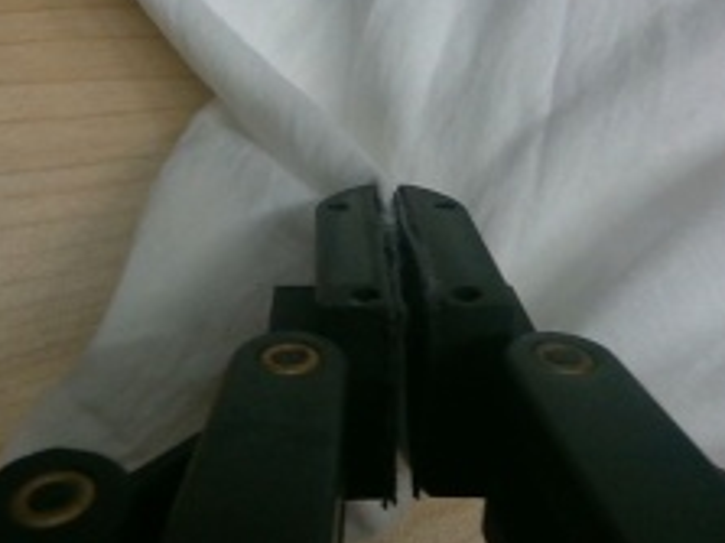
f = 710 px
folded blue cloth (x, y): no folded blue cloth in this image
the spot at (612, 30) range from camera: 16.7 cm
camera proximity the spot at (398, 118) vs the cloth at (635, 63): the spot at (398, 118)
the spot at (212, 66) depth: 12.8 cm
